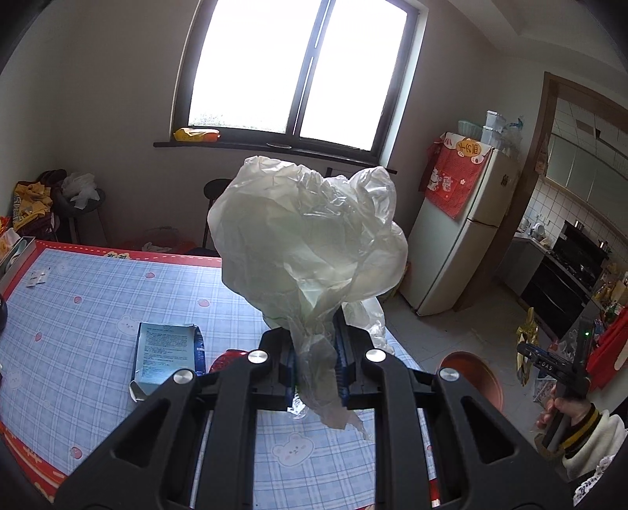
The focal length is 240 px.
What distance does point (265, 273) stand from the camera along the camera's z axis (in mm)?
99

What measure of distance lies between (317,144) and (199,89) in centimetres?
83.6

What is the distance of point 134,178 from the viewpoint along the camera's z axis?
1.031 m

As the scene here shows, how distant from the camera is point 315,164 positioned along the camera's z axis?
1.425 meters

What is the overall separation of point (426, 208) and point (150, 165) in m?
1.859

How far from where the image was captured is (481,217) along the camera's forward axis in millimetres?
1324

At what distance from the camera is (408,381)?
0.200 ft

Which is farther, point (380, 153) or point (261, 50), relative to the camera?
point (380, 153)

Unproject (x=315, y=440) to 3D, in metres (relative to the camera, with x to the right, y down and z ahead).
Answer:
(0.001, 0.310, 0.307)

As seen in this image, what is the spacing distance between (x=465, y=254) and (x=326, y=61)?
1.606 m

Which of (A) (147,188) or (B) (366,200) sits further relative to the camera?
(A) (147,188)

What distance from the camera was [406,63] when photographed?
1276 millimetres

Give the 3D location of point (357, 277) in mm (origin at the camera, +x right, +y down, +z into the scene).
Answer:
(19, 11, 104)

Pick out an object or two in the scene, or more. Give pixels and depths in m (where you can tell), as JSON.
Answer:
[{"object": "blue checked table", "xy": [79, 314]}, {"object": "crumpled white plastic bag", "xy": [309, 235], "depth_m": 0.101}]

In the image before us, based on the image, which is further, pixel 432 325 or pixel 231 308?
pixel 432 325

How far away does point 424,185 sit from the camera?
168.0 cm

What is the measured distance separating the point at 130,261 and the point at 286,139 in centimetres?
116.5

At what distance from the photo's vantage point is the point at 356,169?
154.5 centimetres
